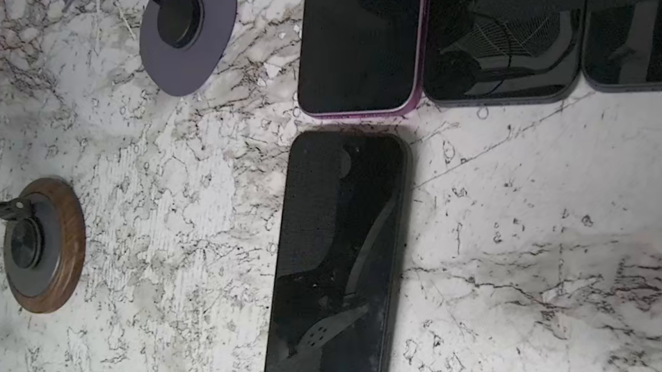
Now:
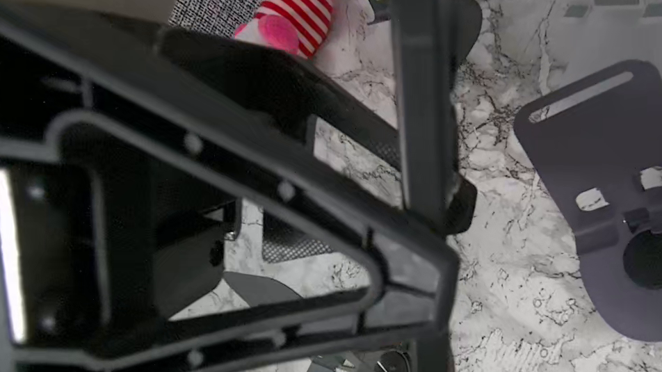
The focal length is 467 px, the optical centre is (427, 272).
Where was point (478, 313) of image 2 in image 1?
[85, 148]
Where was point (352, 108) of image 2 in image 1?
moved
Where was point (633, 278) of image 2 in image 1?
[168, 42]
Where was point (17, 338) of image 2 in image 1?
out of view
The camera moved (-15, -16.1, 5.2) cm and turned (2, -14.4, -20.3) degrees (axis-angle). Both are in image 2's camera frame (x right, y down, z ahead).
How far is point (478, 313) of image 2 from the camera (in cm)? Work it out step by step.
Same point in image 1: (85, 148)
Lens distortion: small, but non-square pixels can throw off triangulation
Estimated depth ≈ 33.1 cm
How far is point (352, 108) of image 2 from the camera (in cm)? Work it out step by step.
Same point in image 1: it moved, so can't triangulate
Estimated depth ≈ 14.1 cm
